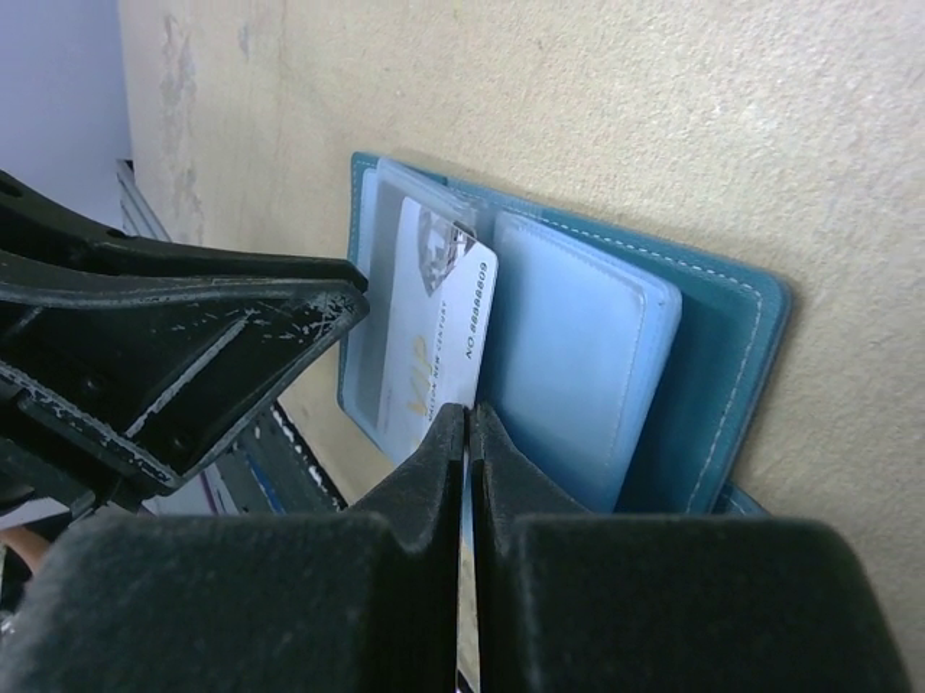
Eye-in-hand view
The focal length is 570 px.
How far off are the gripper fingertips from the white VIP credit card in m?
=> About 0.038 m straight-line.
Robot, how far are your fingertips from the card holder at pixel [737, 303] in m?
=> Distance is 0.073 m.
